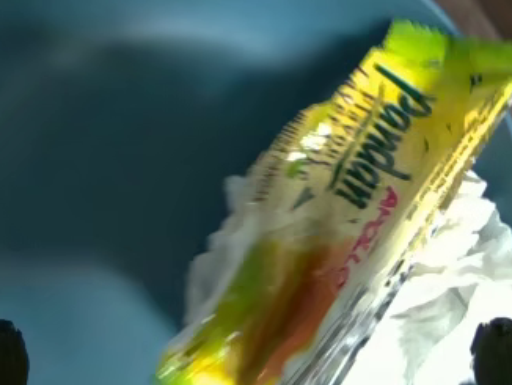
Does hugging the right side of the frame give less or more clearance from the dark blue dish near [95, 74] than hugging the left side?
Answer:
more
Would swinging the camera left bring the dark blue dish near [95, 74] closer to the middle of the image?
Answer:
yes
